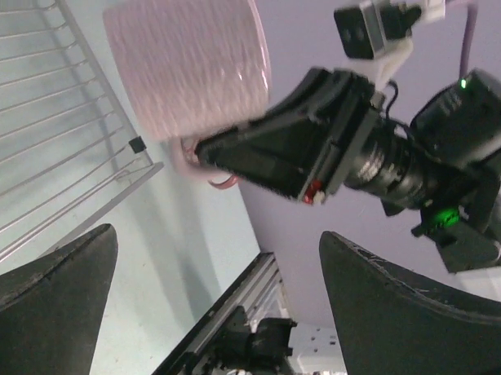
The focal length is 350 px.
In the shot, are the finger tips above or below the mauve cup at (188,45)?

below

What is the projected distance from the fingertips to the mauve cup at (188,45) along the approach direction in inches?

4.4

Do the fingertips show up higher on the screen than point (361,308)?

yes

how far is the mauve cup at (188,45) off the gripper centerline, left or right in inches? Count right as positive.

-0.6

